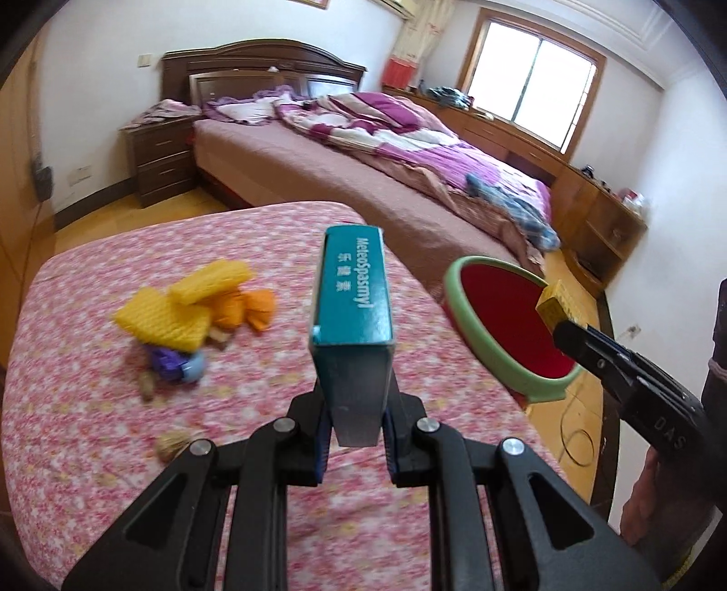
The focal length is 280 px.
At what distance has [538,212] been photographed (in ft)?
2.724

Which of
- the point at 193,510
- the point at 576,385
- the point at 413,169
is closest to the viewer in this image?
the point at 193,510

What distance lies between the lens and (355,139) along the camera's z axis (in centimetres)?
104.6

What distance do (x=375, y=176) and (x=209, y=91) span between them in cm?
148.9

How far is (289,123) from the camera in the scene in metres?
1.350

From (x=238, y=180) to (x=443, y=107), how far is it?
255.1 cm

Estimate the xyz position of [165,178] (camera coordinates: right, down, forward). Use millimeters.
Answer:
(-1200, -747, 1285)

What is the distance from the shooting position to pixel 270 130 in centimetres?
123.7

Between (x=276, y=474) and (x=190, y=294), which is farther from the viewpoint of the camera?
(x=190, y=294)

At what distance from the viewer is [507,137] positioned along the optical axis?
2255 millimetres

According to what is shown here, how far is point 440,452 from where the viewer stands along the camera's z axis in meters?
0.063

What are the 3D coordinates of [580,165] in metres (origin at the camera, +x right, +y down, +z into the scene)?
(2.449, -1.497, 2.097)

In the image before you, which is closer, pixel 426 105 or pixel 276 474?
pixel 276 474

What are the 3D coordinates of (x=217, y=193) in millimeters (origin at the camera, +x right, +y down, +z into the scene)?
(-842, -628, 1405)

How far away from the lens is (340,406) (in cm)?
7.6

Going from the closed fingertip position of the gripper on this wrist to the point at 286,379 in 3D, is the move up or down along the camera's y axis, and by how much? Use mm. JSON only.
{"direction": "down", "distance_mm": 33}

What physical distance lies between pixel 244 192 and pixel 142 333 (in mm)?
1212

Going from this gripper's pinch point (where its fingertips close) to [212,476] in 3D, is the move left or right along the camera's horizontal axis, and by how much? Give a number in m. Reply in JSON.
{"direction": "left", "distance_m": 0.038}

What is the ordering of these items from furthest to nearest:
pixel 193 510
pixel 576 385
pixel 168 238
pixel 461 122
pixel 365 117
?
pixel 461 122 → pixel 365 117 → pixel 576 385 → pixel 168 238 → pixel 193 510

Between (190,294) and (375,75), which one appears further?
(375,75)

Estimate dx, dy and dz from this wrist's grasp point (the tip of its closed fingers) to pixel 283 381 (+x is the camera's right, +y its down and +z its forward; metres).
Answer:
(-0.066, 0.034, 0.095)

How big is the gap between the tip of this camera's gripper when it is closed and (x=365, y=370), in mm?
69

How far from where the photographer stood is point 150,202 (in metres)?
1.288

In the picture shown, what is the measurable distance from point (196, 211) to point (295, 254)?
138.1cm

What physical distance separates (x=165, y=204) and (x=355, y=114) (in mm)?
1294

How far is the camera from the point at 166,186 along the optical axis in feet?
4.347

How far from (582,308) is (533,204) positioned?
102.2cm
